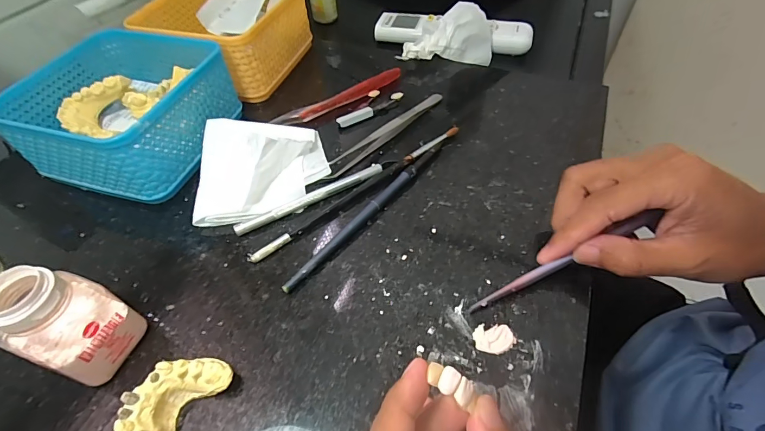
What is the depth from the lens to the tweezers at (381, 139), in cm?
31.9
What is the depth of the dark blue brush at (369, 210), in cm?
27.8
